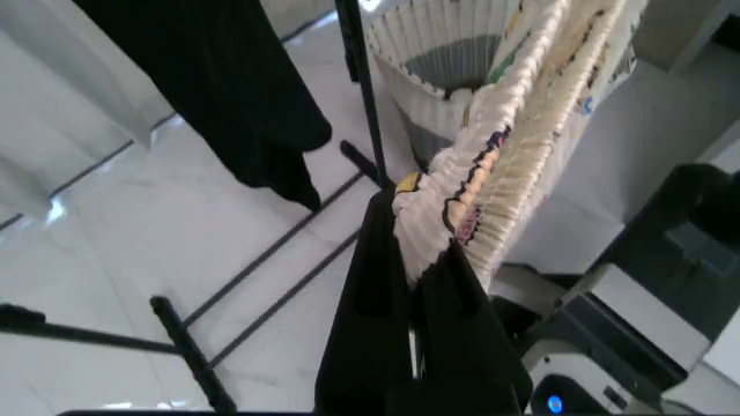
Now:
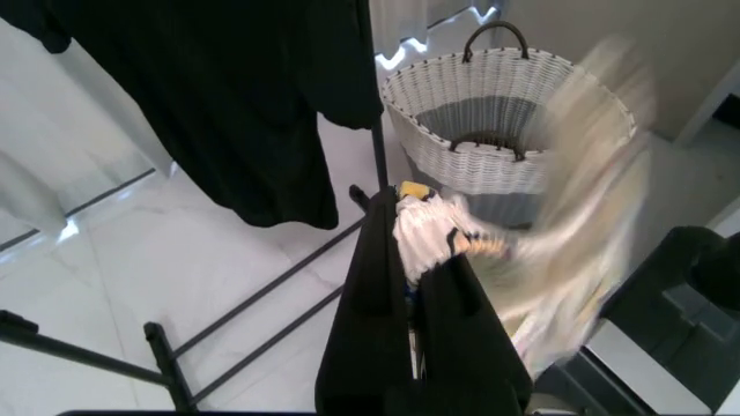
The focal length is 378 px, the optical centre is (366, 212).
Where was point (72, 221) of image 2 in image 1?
[57, 201]
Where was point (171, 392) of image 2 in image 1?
[187, 360]
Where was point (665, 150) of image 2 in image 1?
[660, 80]
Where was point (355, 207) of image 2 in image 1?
[347, 162]
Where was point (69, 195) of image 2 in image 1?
[49, 176]
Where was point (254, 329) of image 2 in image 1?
[260, 294]
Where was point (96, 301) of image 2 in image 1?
[97, 279]
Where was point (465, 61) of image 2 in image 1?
[453, 1]
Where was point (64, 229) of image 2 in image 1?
[50, 210]
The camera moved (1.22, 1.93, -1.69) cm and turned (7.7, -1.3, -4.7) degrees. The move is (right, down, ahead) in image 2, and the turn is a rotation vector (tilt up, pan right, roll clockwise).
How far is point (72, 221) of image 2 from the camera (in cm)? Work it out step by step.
In image 1: (57, 201)
Lens distortion: small
With the camera's turn undone = (57, 201) rotated by (-7.7, 1.3, 4.7) degrees = (71, 227)
Disparity in y = 227 - 221 = 6 px, too small to triangulate
Depth by eye ≈ 130.4 cm
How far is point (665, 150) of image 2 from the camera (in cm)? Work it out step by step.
In image 1: (660, 80)
Lens distortion: small
With the camera's turn undone = (660, 80) rotated by (-7.7, 1.3, 4.7) degrees = (672, 157)
Disparity in x = 672 - 665 = 7 px, too small to triangulate
Depth by eye ≈ 124.5 cm
